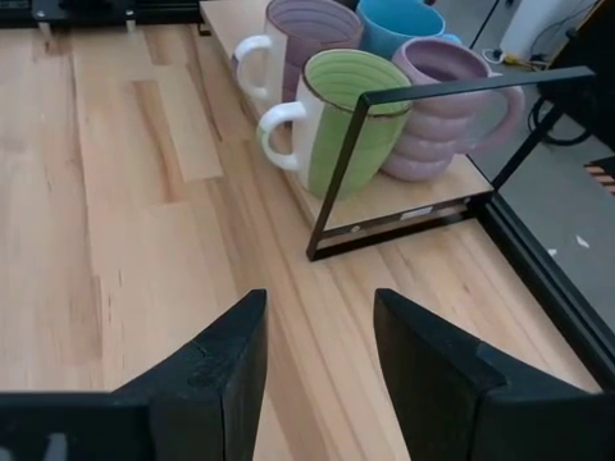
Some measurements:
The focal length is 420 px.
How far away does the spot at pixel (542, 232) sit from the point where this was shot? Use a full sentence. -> In camera coordinates, the spot at pixel (542, 232) has a depth of 166.7cm.
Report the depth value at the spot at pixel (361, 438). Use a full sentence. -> In this image, the depth of the spot at pixel (361, 438) is roughly 30.0cm.
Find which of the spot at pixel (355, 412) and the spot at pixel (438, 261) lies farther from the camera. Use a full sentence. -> Of the spot at pixel (355, 412) and the spot at pixel (438, 261), the one farther from the camera is the spot at pixel (438, 261).
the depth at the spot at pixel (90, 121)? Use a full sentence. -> Measured from the camera, the spot at pixel (90, 121) is 44.3cm away.
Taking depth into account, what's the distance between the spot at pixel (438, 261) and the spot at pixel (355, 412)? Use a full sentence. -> Measured in 3D, the distance from the spot at pixel (438, 261) to the spot at pixel (355, 412) is 17.5cm.
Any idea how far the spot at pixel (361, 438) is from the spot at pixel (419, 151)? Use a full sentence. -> The Euclidean distance from the spot at pixel (361, 438) to the spot at pixel (419, 151) measures 23.9cm.
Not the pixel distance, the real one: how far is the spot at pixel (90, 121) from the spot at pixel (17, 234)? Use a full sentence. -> The actual distance between the spot at pixel (90, 121) and the spot at pixel (17, 234) is close to 15.9cm.
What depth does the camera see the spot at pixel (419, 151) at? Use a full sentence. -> The camera sees the spot at pixel (419, 151) at a depth of 37.1cm.
